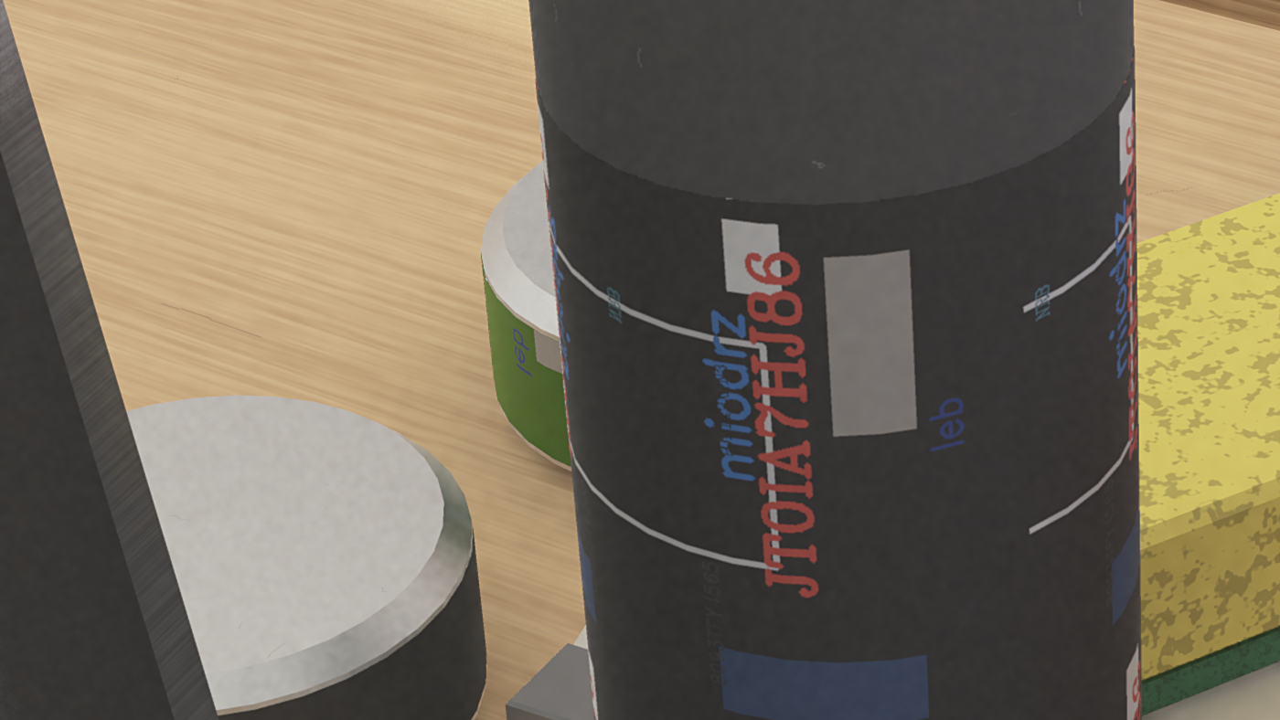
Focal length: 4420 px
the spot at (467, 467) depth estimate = 30 inches
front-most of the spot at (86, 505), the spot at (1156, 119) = the spot at (86, 505)
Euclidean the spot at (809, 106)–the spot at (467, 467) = 10 inches
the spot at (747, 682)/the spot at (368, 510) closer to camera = the spot at (747, 682)
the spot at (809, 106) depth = 21 inches
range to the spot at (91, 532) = 23 inches
